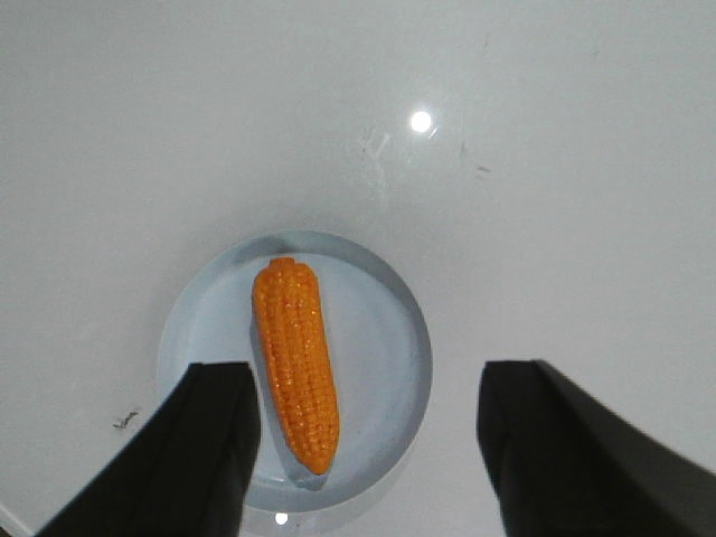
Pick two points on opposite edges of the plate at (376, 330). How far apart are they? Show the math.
Actual size ≈ 18.6 cm
Opposite edges: (218, 257), (387, 471)
Size in the image = √((387 - 218)² + (471 - 257)²) = 273 px
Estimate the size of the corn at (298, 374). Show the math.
Actual size ≈ 13.5 cm
Opposite edges: (280, 259), (314, 472)
Size in the image = √((314 - 280)² + (472 - 259)²) = 216 px
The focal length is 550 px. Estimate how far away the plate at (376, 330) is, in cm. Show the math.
Distance = focal length · actual size / size in the image = 550 · 18.6 / 273 = 37.5 cm
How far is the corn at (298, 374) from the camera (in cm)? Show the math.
Distance = focal length · actual size / size in the image = 550 · 13.5 / 216 = 34.4 cm
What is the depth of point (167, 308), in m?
0.391
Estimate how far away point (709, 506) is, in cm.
6.7
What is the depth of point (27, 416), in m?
0.373
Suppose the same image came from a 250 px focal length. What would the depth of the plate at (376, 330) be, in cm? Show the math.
Distance = focal length · actual size / size in the image = 250 · 18.6 / 273 = 17.0 cm
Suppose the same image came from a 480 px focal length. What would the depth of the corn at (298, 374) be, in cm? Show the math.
Distance = focal length · actual size / size in the image = 480 · 13.5 / 216 = 30.0 cm
